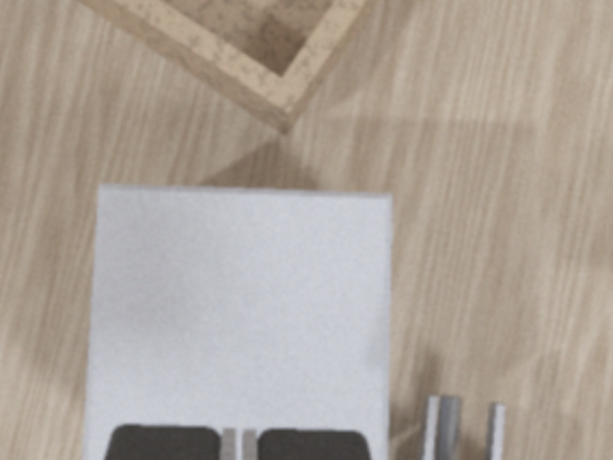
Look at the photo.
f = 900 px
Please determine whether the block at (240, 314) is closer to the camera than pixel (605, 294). yes
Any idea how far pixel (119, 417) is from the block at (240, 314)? ~0.026 meters
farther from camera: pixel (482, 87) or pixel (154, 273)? pixel (482, 87)
